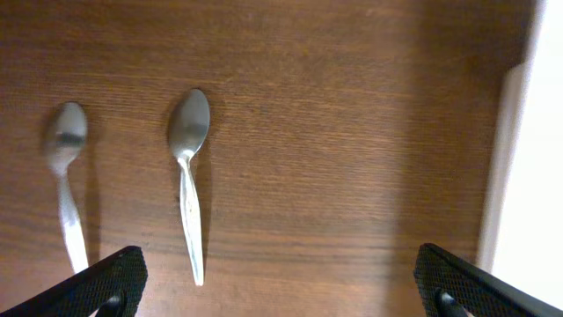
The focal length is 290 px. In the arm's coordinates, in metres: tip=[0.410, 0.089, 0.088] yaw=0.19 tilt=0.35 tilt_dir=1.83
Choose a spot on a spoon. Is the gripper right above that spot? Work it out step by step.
Spoon: pixel (65, 139)
Going straight down, the gripper lands at: (284, 194)
Gap right in the image ≈ -0.144 m
Gap up in the image ≈ 0.035 m
Image right, in the arm's axes = (cos(yaw), sin(yaw)) = (cos(0.19), sin(0.19)) = (0.982, 0.189)
Image up, in the arm's axes = (-sin(yaw), cos(yaw)) = (-0.189, 0.982)
Move = gap right * image right + gap up * image up = -0.144 * (0.982, 0.189) + 0.035 * (-0.189, 0.982) = (-0.148, 0.007) m
Target = tip + move = (0.410, 0.089) + (-0.148, 0.007) = (0.262, 0.096) m
Length of the move = sqrt((-0.148)^2 + 0.007^2) = 0.148 m
Lined up (within 0.02 m)? 0.148 >= 0.02, so no
